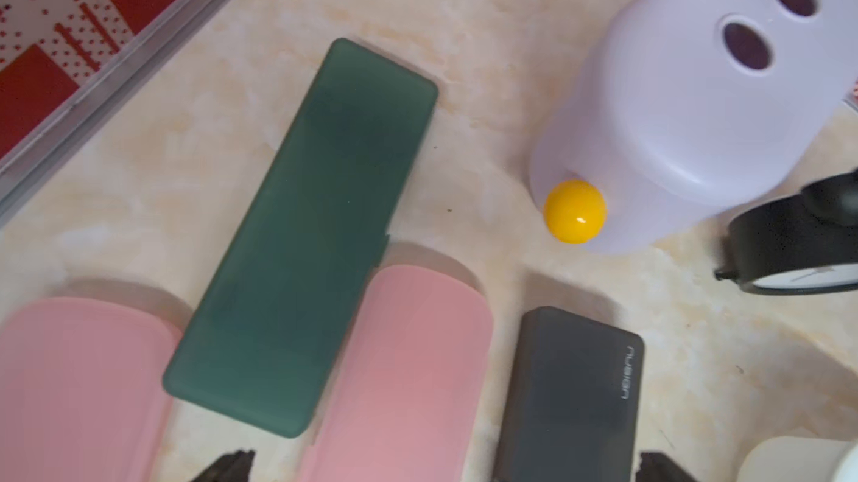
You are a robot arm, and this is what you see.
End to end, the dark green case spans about 0.19 m.
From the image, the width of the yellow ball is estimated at 0.03 m.
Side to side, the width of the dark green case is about 0.07 m.
